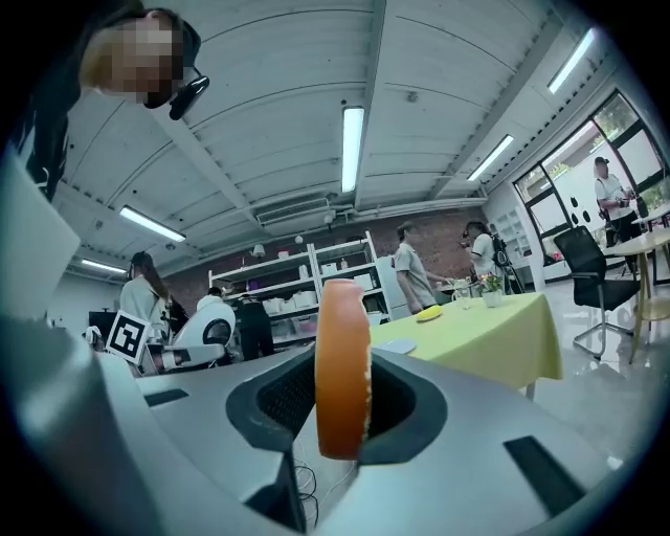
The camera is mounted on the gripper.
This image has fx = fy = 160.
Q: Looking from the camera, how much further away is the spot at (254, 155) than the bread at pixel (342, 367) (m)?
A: 1.56
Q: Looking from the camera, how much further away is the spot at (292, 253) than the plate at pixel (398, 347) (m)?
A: 2.70
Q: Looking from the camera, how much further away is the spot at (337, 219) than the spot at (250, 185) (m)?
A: 1.12
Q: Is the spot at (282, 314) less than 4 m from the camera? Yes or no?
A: Yes.
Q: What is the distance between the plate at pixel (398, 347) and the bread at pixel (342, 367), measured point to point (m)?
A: 0.50
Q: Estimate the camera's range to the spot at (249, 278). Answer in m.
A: 2.97
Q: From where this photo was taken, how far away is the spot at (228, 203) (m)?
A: 2.29
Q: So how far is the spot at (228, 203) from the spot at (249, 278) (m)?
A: 1.50
